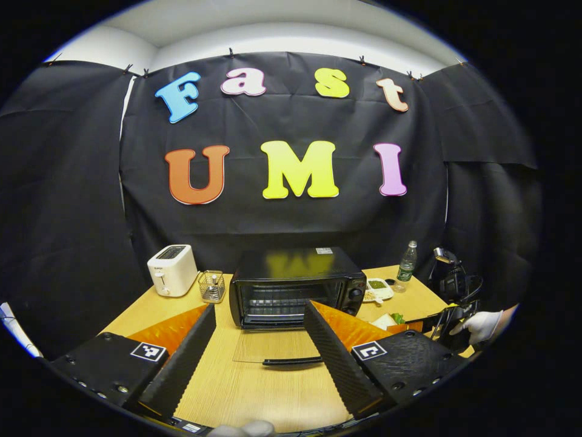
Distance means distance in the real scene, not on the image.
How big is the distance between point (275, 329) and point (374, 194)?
0.735 meters

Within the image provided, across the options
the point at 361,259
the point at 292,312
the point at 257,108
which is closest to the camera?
the point at 292,312

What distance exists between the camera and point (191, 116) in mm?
699

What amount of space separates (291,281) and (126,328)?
49.5 centimetres

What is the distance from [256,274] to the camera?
1.354 ft

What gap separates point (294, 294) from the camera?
55.5 centimetres

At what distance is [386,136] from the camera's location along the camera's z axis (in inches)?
31.63

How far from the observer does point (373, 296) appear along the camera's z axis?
543 mm

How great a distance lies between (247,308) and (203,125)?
0.846 metres

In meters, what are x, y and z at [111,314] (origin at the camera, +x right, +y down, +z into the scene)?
(-0.815, 0.516, 0.491)

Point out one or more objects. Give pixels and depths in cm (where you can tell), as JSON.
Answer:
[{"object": "small wire basket", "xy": [211, 285]}, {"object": "white toaster", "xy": [172, 269], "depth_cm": 50.0}, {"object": "black electric oven", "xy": [297, 282], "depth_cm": 39.3}]

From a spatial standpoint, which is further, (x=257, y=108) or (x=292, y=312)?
(x=257, y=108)

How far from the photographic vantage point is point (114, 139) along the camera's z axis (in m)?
0.539

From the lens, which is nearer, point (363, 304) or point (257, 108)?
point (363, 304)

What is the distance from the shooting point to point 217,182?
2.533ft

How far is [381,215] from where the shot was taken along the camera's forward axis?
84.3cm

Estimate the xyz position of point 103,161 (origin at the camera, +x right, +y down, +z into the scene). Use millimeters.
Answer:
(-789, -295, 499)

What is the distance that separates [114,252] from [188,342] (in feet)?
2.930
